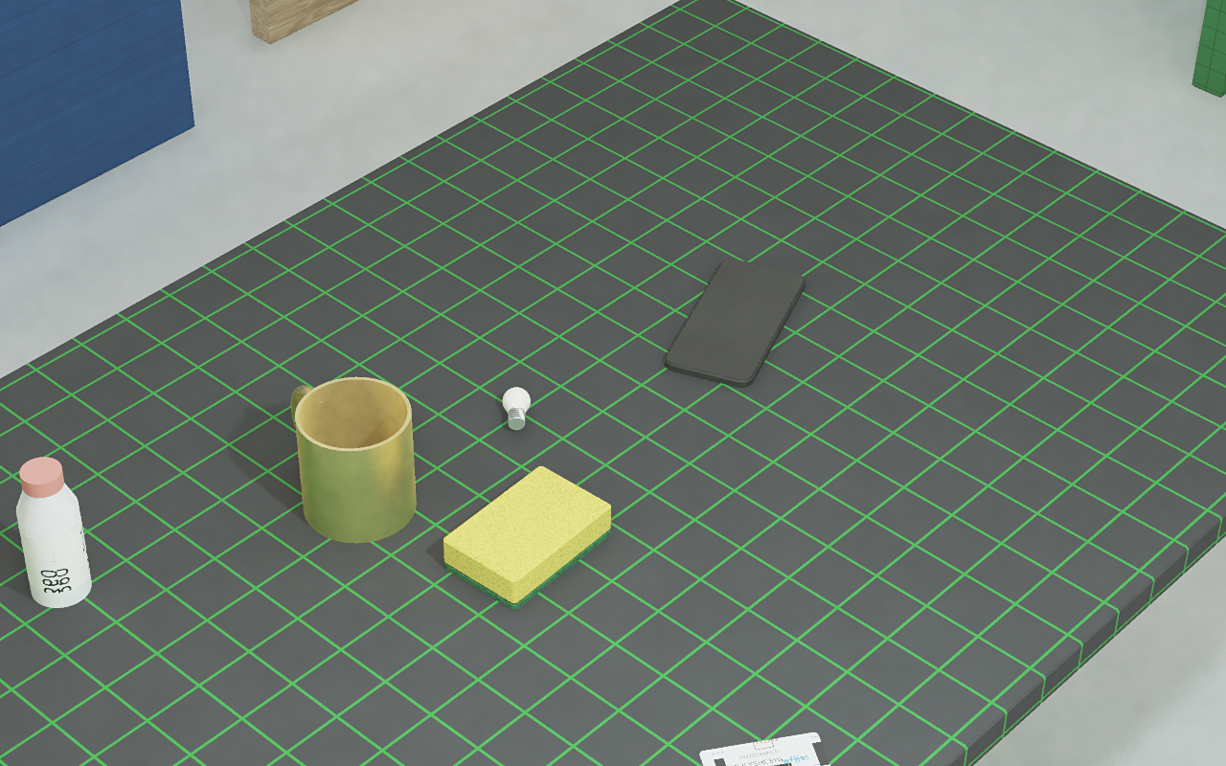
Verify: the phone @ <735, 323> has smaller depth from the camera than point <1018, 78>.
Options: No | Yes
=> Yes
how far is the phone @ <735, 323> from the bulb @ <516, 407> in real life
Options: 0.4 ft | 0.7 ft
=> 0.7 ft
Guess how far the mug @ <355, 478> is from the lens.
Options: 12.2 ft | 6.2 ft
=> 6.2 ft
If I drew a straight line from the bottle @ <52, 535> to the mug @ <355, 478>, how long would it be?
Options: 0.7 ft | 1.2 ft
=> 0.7 ft
